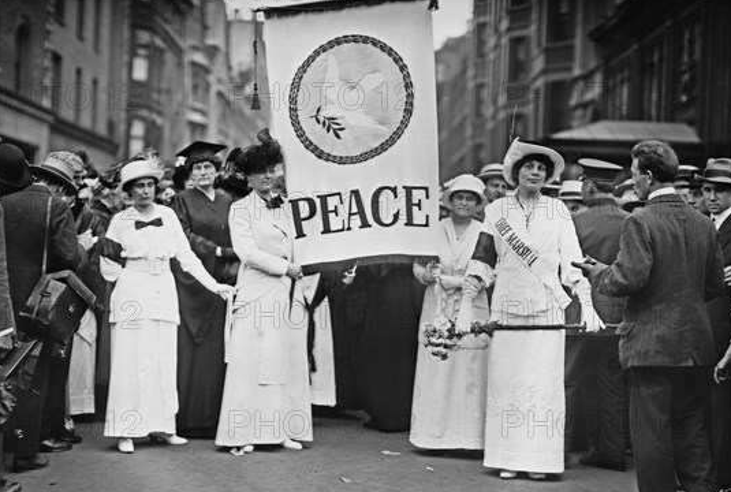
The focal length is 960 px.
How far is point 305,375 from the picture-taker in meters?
7.34

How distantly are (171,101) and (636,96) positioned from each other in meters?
28.2

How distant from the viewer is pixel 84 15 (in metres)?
30.7

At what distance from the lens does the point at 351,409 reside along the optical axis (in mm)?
8953

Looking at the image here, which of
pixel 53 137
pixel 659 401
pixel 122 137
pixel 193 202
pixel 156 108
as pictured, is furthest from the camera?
pixel 156 108

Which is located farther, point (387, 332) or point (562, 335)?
point (387, 332)

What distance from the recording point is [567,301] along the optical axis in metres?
6.53

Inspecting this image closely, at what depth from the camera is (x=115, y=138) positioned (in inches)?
1378

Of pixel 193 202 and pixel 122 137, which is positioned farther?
pixel 122 137

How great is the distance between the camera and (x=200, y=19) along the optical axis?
52656 mm

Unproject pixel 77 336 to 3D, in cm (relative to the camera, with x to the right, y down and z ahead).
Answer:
(-236, 74, 788)

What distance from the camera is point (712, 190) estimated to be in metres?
6.21

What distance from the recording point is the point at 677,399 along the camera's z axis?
5.40 m

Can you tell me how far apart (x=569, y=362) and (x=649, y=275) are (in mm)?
2180

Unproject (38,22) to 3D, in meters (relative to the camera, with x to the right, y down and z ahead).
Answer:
(-8.52, -5.83, 25.11)

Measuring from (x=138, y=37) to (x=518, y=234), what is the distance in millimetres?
35525

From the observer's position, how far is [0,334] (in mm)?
5333

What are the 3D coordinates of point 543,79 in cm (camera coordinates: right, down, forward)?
(659, -615, 3574)

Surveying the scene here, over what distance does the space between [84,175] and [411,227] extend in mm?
2902

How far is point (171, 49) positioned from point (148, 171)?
40.2 m

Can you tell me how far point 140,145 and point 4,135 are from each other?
2137 cm

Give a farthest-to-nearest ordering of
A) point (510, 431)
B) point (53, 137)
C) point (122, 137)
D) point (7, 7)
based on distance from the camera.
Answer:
point (122, 137) → point (53, 137) → point (7, 7) → point (510, 431)

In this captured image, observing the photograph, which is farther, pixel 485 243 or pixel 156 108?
pixel 156 108
